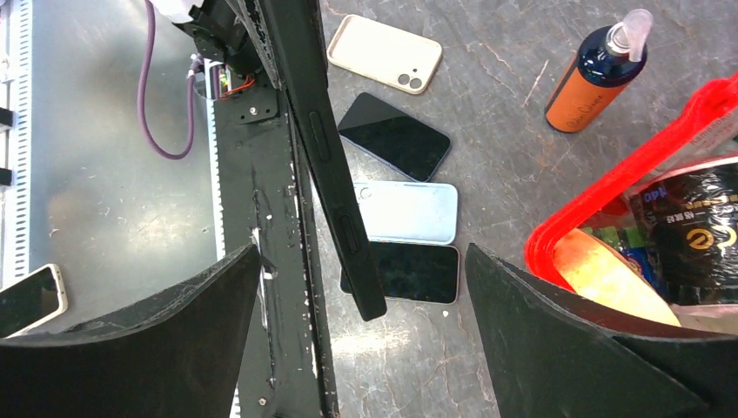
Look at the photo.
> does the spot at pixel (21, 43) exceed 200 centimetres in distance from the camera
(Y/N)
N
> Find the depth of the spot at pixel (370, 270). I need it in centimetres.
15.4 centimetres
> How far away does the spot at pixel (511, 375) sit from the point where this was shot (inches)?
4.1 inches
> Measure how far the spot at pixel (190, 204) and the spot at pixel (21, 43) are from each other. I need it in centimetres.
48.6 centimetres
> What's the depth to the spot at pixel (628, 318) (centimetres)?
7.8 centimetres
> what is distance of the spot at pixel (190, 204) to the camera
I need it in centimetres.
55.1 centimetres
